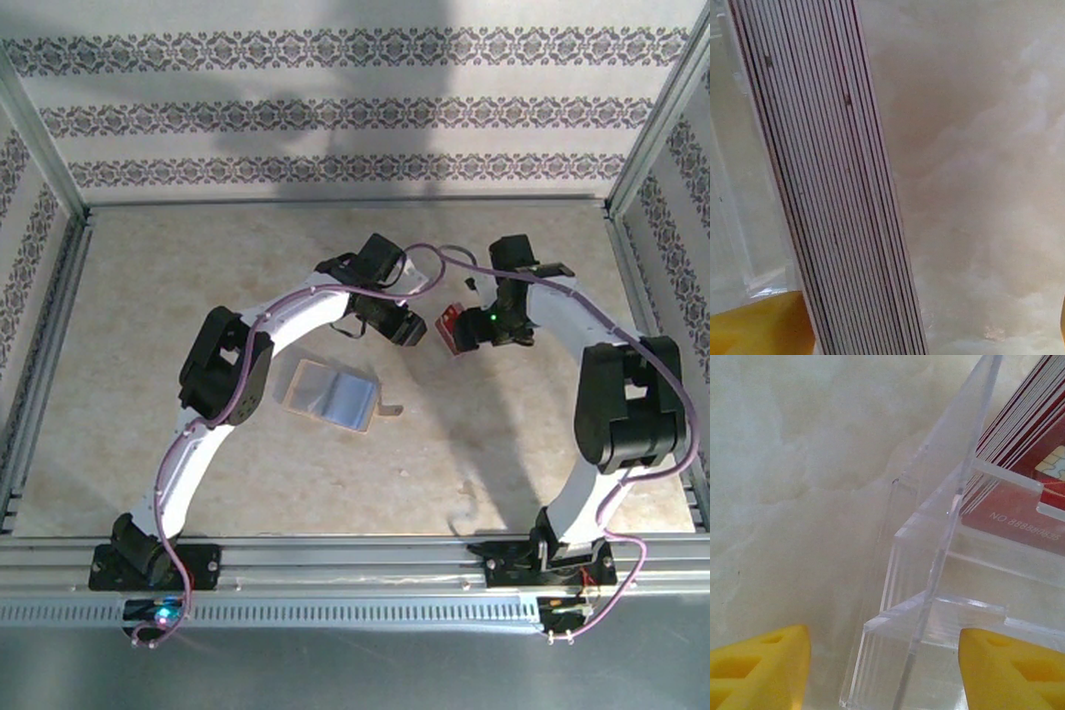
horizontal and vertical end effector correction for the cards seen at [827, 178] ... left: 0.021 metres, then up: 0.043 metres
